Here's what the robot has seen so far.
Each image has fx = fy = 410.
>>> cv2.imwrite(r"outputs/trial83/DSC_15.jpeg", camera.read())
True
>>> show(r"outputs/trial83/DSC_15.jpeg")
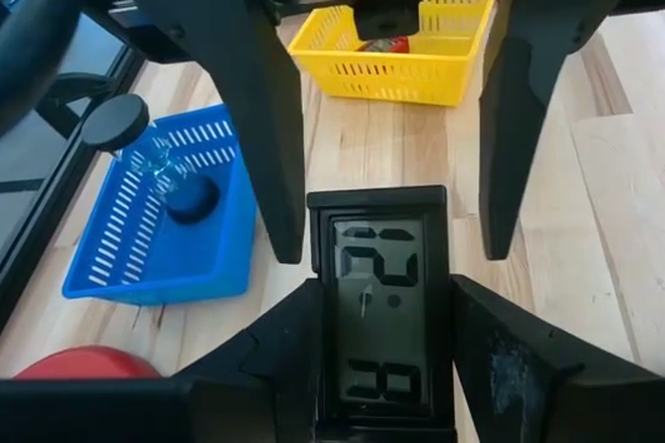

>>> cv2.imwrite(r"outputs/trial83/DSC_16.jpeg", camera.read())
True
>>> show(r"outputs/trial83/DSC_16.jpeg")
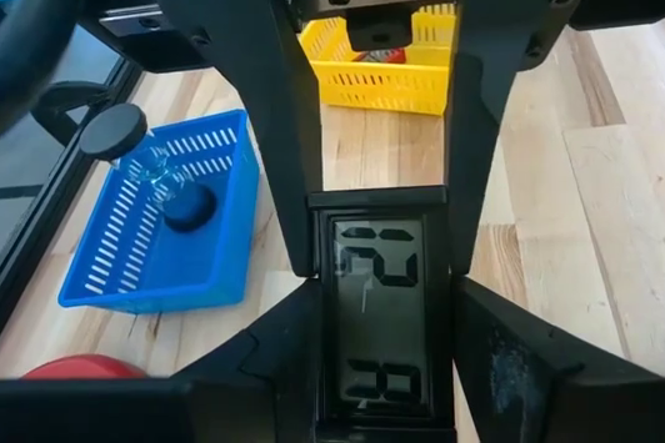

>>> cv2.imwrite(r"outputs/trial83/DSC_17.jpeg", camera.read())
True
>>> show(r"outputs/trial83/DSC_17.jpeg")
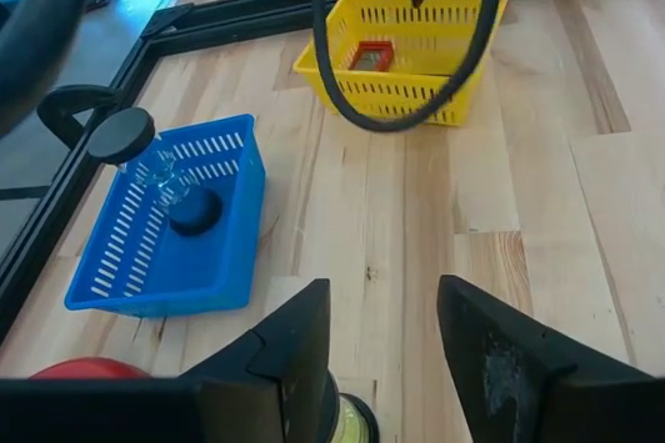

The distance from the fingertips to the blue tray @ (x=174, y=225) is 27.0 cm.
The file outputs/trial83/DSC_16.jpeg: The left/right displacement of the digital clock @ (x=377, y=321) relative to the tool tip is 0.4 cm to the left.
